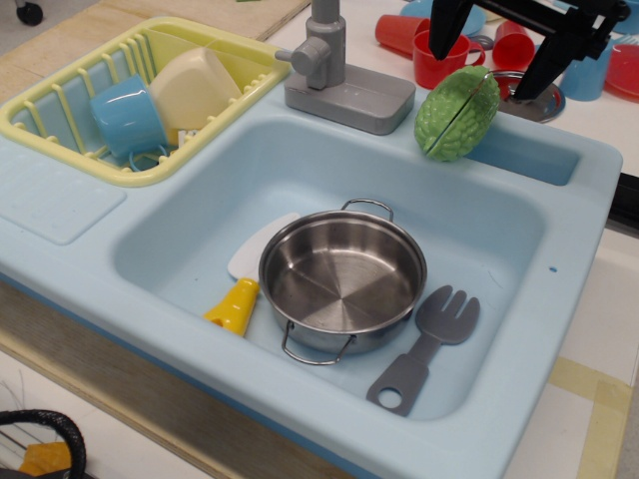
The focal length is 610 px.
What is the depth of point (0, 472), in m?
0.258
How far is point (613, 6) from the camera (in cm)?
29.8
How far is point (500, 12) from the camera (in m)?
0.324
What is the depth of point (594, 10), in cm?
29.6
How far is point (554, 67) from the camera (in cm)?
32.3
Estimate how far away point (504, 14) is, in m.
0.323
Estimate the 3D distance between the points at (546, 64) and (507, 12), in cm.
3.4
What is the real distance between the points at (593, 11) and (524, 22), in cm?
3.6
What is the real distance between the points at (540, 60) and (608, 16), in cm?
4.1
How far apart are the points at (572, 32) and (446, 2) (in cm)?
6.6
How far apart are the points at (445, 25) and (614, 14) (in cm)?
8.4
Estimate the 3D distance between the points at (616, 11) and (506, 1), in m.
0.053
